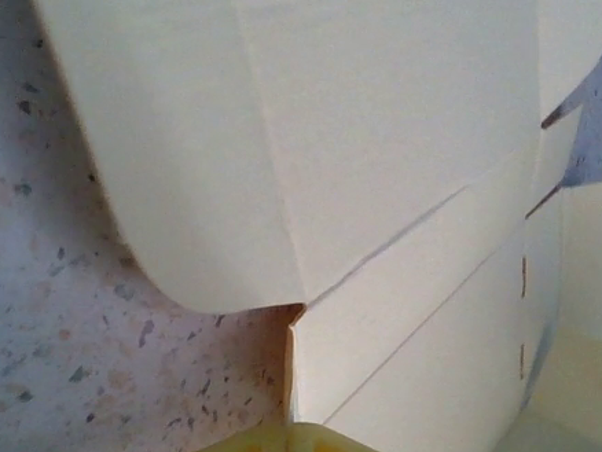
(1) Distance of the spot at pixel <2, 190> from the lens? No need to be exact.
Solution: 0.07 m
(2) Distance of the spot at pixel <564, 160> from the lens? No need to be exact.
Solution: 0.25 m
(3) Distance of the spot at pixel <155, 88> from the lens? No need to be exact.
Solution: 0.09 m
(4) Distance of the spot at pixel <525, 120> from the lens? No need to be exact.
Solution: 0.21 m
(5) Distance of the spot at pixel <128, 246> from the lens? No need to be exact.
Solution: 0.09 m
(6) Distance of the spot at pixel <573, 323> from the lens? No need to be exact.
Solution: 0.29 m
